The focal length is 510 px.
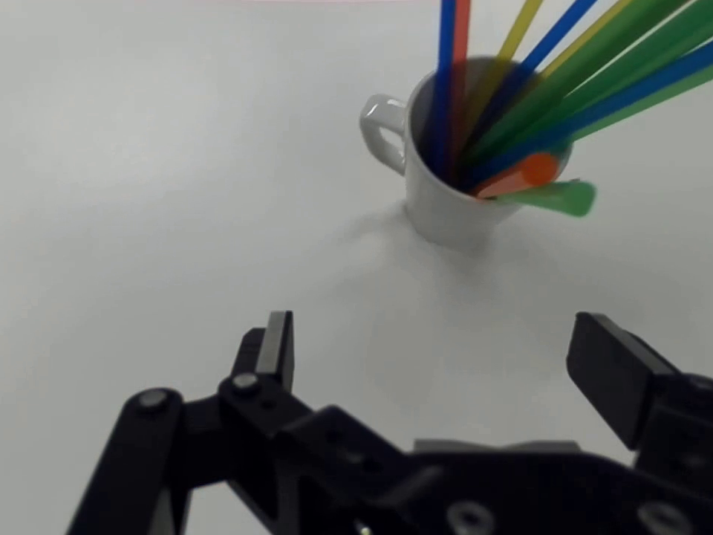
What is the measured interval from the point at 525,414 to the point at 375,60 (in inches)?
11.30

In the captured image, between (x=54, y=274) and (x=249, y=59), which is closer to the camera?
(x=54, y=274)

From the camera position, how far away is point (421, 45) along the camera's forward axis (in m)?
0.41

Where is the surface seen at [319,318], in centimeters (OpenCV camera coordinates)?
(-2.6, 3.5, 35.0)

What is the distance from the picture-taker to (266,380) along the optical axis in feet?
0.37

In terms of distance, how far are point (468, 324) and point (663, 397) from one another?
0.783ft

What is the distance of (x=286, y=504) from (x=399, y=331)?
256 mm

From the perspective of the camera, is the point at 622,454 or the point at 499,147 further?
the point at 622,454

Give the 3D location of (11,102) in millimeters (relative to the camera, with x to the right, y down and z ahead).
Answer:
(-277, -133, 393)

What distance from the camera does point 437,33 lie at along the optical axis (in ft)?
1.37

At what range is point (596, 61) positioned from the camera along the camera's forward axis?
225 mm

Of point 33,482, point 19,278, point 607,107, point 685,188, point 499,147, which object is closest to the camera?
point 607,107

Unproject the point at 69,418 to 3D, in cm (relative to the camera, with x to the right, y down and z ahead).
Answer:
(-19.1, 10.1, 32.9)

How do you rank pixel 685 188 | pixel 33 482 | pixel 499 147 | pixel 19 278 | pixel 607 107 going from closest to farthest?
1. pixel 607 107
2. pixel 499 147
3. pixel 33 482
4. pixel 19 278
5. pixel 685 188

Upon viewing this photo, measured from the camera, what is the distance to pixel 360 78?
1.326ft

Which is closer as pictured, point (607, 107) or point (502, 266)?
point (607, 107)

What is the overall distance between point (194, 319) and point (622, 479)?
0.31 m

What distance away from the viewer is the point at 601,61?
0.22 m

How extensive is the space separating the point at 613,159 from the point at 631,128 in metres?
0.03

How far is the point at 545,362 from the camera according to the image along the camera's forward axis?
0.34m

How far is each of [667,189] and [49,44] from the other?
0.50 meters

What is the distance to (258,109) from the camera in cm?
39.5

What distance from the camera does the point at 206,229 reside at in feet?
1.21
